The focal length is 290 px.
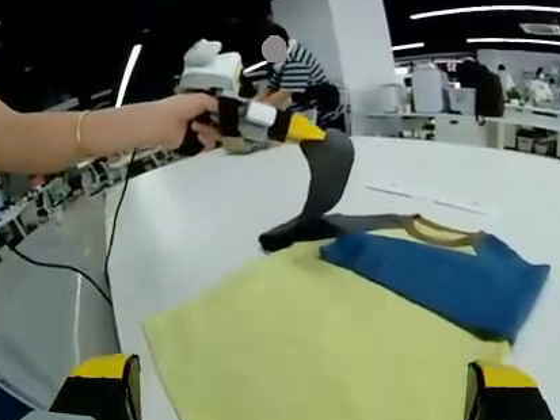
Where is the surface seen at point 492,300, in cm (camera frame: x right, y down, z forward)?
(22.4, 9.3, 23.1)

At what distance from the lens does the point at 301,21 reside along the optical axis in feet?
9.642

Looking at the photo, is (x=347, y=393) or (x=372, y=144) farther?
(x=372, y=144)

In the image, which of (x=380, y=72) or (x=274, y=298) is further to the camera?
(x=380, y=72)

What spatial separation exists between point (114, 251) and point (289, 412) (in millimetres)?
587

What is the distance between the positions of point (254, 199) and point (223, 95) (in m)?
0.410

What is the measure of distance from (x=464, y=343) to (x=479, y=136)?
89.93 inches

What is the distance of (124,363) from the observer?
0.085 meters

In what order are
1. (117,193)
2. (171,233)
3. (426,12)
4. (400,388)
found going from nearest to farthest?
(400,388), (171,233), (117,193), (426,12)

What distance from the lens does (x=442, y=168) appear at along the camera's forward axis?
670mm

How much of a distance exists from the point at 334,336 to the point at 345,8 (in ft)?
11.336

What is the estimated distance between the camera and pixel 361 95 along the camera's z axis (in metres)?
2.894

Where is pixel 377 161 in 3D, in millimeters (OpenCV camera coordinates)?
(297, -150, 836)

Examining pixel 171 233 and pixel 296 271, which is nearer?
pixel 296 271

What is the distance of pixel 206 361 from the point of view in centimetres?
25.5

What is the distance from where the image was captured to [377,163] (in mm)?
813

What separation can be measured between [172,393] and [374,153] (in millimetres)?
914

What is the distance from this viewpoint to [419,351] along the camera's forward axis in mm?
205

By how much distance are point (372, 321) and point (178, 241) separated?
16.95 inches

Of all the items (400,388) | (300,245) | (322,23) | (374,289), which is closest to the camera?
(400,388)

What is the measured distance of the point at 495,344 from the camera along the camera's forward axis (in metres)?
0.180

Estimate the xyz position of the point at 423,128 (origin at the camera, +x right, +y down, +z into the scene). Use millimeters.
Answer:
(1440, -855, 2570)

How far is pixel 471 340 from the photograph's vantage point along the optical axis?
193 millimetres
